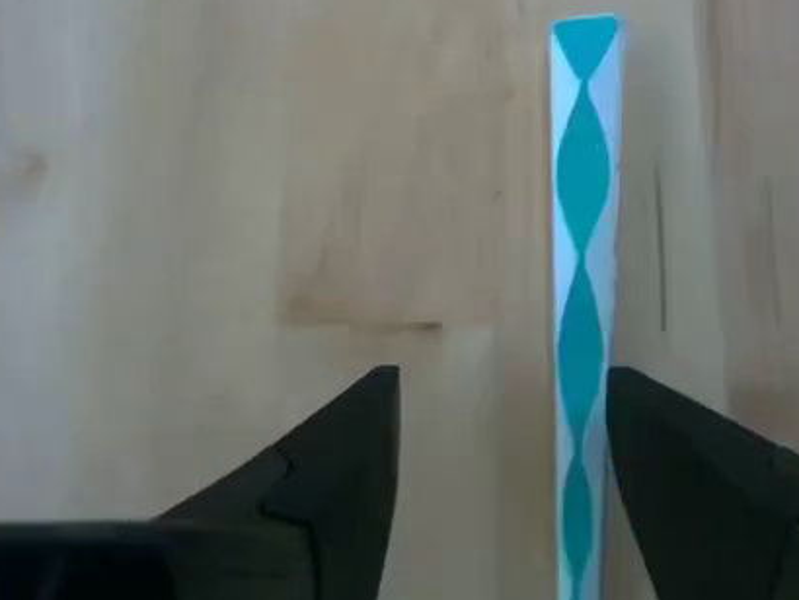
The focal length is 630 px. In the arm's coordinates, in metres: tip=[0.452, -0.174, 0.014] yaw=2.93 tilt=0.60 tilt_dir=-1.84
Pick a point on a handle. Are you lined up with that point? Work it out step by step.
Handle: at (585, 297)
Going straight down, the gripper lands at: (498, 397)
Error right in the image ≈ 0.016 m
Error up in the image ≈ 0.018 m
Image right, in the arm's axes = (cos(yaw), sin(yaw)) = (cos(2.93), sin(2.93)) = (-0.978, 0.210)
Image up, in the arm's axes = (-sin(yaw), cos(yaw)) = (-0.210, -0.978)
Move = error right × image right + error up × image up = 0.016 × (-0.978, 0.210) + 0.018 × (-0.210, -0.978) = (-0.019, -0.014) m
Target = tip + move = (0.452, -0.174) + (-0.019, -0.014) = (0.433, -0.188) m
Length of the move = √((-0.019)² + (-0.014)²) = 0.024 m
Lined up (within 0.02 m)? 0.024 ≥ 0.02, so no
